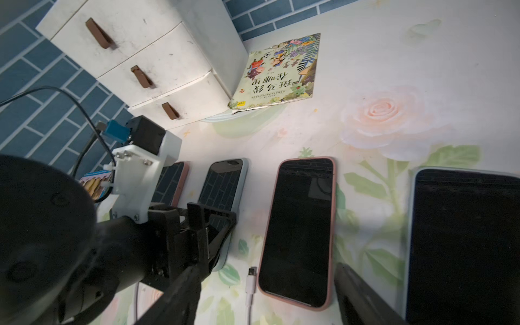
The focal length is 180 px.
Is the gripper more to the left than the pink-cased phone located at (333, 202) is?
Options: Yes | No
-> Yes
How far in the gripper's pointing direction does the pink-cased phone located at (333, 202) lie beyond the fingertips?
Options: 100 millimeters | 170 millimeters | 288 millimeters | 59 millimeters
-> 100 millimeters
